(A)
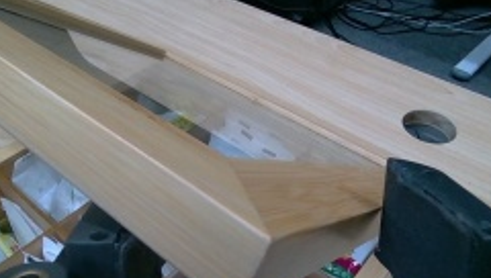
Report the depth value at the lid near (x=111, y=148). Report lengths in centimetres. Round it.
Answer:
7
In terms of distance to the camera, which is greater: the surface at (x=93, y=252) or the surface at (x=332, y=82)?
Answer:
surface at (x=332, y=82)
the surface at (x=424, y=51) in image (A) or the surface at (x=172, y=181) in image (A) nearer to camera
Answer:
surface at (x=172, y=181) in image (A)
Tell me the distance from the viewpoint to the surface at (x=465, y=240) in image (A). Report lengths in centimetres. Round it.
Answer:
7
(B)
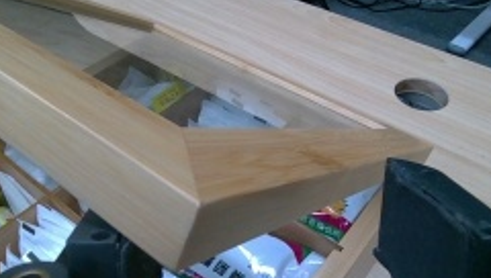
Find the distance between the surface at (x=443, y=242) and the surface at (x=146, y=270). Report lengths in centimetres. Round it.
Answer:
5
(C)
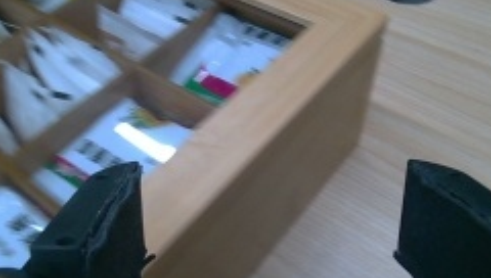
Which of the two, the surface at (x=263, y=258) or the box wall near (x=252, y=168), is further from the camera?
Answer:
surface at (x=263, y=258)
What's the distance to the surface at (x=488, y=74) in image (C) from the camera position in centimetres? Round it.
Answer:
30
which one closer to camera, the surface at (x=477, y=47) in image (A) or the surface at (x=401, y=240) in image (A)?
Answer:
surface at (x=401, y=240) in image (A)
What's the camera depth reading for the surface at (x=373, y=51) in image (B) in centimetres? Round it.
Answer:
48
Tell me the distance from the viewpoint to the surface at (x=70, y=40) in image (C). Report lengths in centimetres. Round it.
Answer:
21
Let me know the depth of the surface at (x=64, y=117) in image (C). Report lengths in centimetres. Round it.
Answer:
18
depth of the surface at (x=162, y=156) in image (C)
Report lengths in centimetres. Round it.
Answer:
17
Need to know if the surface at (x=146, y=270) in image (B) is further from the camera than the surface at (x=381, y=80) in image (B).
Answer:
No
